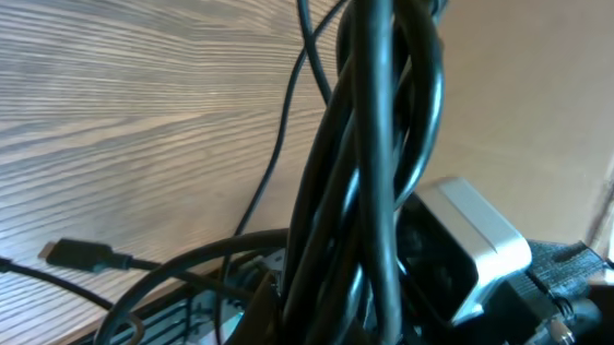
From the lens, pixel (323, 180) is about 6.6 cm away.
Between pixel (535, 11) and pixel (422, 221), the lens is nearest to pixel (422, 221).
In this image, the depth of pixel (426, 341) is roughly 15.8 cm.
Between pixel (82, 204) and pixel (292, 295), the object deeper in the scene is pixel (82, 204).
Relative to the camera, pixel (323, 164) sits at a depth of 6.6 cm.
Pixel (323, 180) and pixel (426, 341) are 12.7 cm apart.
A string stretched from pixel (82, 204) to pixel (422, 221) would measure 27.8 cm.
